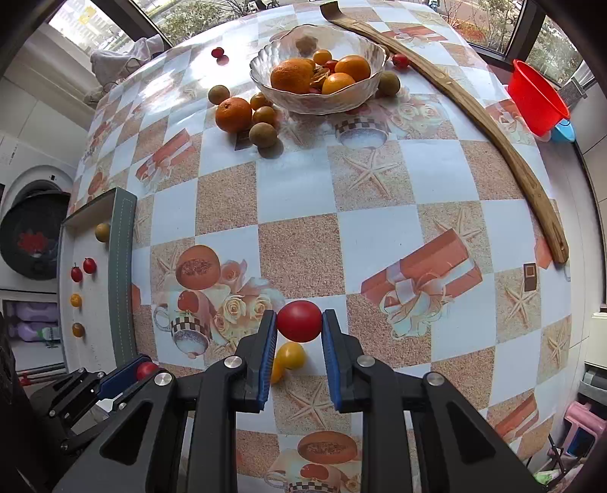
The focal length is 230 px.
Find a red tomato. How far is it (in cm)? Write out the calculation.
Location: (300, 319)
Endpoints: (299, 300), (299, 342)
Apparent size = 342 - 300 = 42 px
True size ≈ 2.2 cm
Depth = focal length * true size / apparent size = 230 * 2.2 / 42 = 12.0 cm
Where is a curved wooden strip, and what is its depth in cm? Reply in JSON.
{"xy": [445, 84], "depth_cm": 15.8}
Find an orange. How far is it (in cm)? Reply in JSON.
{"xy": [232, 115], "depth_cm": 18.6}
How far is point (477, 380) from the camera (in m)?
0.136
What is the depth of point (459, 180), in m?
0.160
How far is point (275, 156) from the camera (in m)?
0.199
